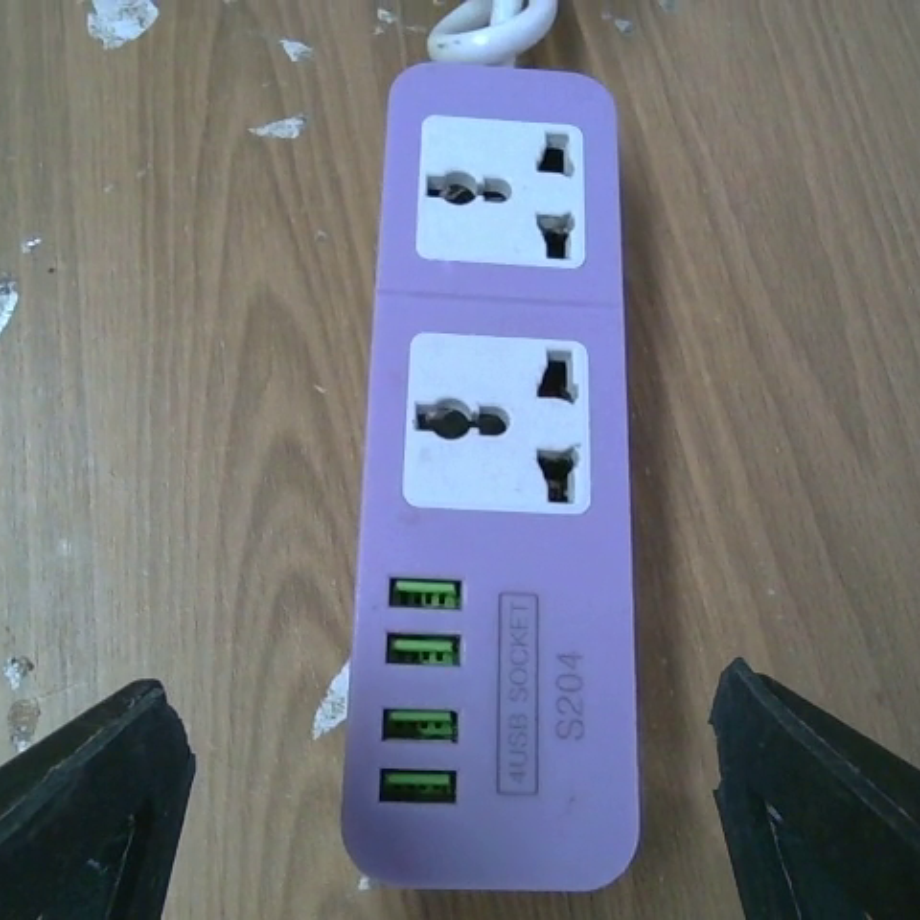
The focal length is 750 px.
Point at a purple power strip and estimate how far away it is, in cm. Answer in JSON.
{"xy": [524, 804], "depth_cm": 12.0}
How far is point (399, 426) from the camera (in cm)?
13.6
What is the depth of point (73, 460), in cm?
16.2
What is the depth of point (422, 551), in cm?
13.0
